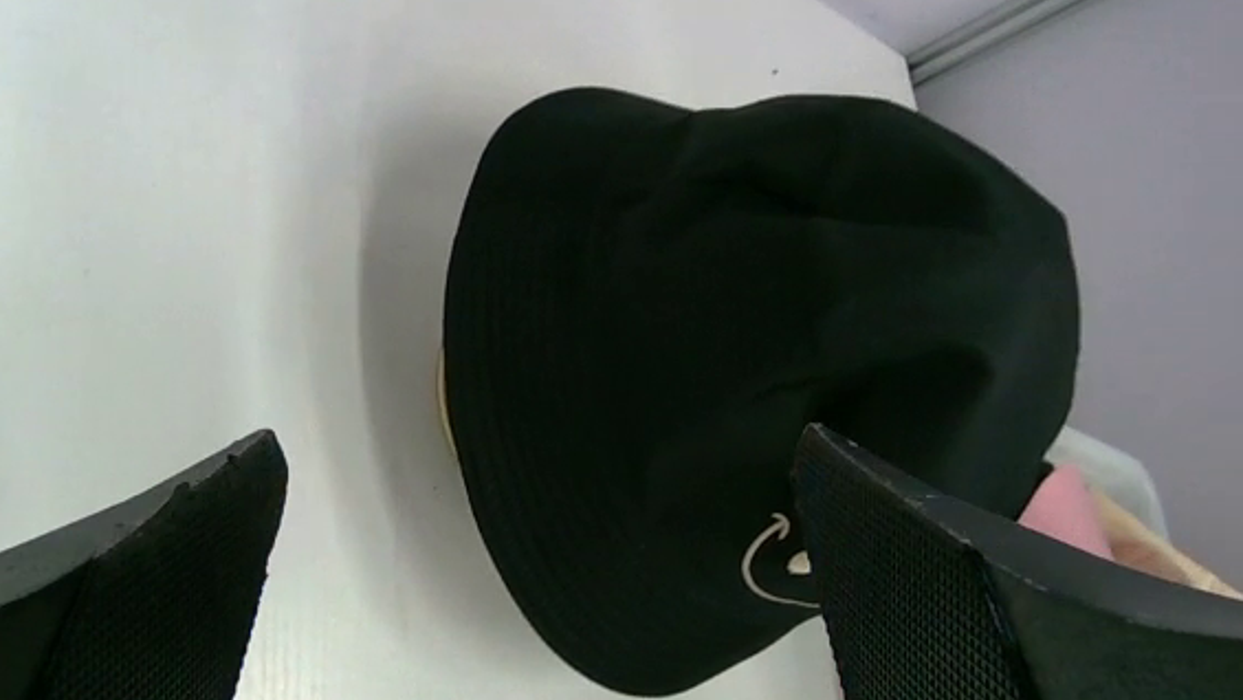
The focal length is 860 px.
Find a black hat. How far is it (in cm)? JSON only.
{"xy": [760, 340], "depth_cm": 27.1}
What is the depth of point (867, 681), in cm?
11.8
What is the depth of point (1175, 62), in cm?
78.4
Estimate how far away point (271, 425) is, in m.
0.340
